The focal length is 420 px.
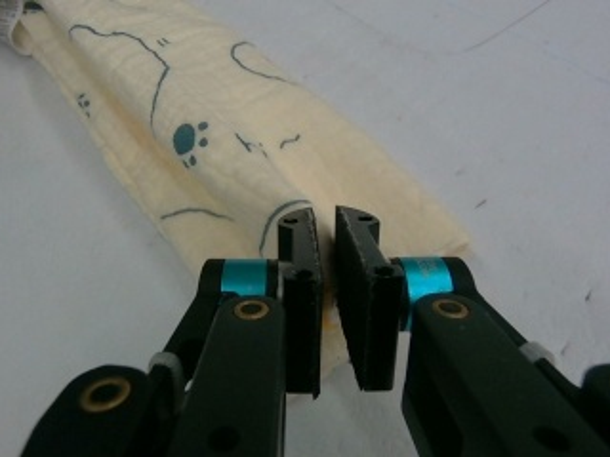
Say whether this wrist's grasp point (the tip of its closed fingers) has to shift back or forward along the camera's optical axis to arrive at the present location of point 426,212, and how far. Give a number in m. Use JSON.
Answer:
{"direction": "forward", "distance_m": 0.024}

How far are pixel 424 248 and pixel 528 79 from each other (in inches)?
3.82

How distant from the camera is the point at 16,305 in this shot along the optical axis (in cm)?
15.3

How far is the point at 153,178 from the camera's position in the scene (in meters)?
0.169

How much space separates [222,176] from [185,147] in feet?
0.086

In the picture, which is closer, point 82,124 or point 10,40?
point 82,124

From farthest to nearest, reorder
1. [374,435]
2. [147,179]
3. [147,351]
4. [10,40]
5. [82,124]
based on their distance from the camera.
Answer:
[10,40]
[82,124]
[147,179]
[147,351]
[374,435]

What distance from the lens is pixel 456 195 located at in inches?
5.93

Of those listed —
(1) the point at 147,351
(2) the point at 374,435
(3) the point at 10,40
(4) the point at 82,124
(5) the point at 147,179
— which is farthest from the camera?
(3) the point at 10,40

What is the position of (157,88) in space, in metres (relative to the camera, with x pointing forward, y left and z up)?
(0.173, 0.063, 0.060)

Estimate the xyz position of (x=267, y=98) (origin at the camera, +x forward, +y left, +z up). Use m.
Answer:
(0.173, 0.016, 0.055)

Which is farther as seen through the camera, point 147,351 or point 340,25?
point 340,25

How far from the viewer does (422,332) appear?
68 millimetres

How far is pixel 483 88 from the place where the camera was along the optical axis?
17.3 cm

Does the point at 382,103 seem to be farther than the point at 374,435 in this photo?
Yes

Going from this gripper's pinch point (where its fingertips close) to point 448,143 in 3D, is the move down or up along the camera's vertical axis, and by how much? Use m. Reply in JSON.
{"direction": "up", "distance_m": 0.039}

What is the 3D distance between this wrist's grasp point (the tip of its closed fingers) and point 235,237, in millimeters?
41

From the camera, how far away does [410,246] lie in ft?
0.423

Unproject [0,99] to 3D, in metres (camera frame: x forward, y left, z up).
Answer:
(0.219, 0.169, 0.072)

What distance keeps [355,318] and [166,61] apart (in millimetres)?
154

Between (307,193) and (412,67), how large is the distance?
8.9cm

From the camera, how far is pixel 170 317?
14.2cm

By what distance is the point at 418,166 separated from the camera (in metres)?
0.159

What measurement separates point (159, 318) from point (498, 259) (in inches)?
4.54

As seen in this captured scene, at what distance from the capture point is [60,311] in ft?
0.490

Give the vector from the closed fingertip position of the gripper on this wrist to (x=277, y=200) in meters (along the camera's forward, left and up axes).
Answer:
(0.012, 0.011, 0.015)

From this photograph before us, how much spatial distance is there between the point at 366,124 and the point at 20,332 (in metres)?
0.156
